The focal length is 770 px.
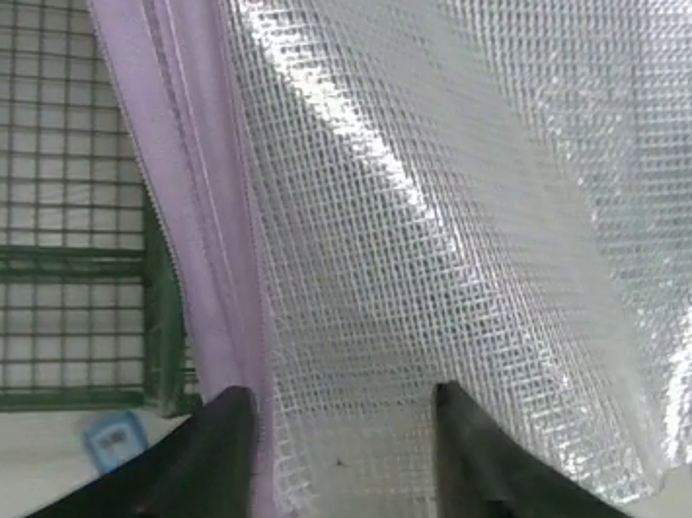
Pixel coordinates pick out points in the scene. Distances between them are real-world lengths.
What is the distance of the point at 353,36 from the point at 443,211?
0.041 m

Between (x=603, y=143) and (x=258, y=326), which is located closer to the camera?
(x=258, y=326)

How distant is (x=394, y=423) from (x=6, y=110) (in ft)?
0.999

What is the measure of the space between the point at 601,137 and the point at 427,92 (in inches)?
2.46

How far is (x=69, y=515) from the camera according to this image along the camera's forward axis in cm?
8.5

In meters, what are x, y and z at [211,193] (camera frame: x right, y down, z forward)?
(-0.026, -0.012, 0.151)

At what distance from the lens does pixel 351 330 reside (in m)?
0.159

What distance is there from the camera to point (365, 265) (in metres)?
0.158

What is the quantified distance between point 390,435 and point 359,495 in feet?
0.046

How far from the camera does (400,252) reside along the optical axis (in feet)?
0.520

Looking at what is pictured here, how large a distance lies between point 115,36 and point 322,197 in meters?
0.049

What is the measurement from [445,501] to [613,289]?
4.07 inches

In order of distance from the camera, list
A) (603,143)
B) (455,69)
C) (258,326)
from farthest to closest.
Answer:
(603,143)
(455,69)
(258,326)

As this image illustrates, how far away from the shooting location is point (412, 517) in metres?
0.159

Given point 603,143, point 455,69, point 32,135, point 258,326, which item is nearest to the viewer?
point 258,326

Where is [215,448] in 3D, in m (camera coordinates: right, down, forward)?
(-0.019, 0.028, 0.113)

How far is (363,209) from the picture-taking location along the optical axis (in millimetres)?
158

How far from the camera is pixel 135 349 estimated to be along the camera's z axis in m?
0.383

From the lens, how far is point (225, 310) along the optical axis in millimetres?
153

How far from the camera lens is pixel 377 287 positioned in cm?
15.8

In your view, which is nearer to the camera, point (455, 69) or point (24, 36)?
point (455, 69)

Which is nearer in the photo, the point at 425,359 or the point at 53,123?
the point at 425,359

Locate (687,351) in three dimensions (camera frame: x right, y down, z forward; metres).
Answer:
(0.097, 0.026, 0.215)
